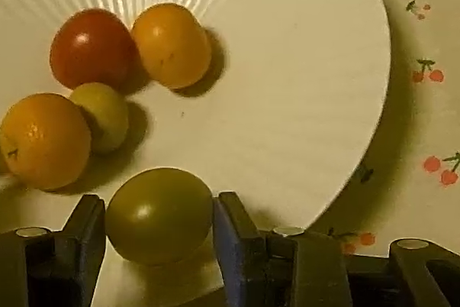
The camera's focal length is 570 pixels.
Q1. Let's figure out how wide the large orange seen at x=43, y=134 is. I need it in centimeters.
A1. Maybe 3 centimeters.

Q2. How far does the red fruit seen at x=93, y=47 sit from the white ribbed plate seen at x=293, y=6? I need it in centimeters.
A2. Looks like 8 centimeters.

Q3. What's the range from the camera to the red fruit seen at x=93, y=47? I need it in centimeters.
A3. Its depth is about 23 centimeters.

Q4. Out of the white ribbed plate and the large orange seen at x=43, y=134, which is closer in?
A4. That's the large orange.

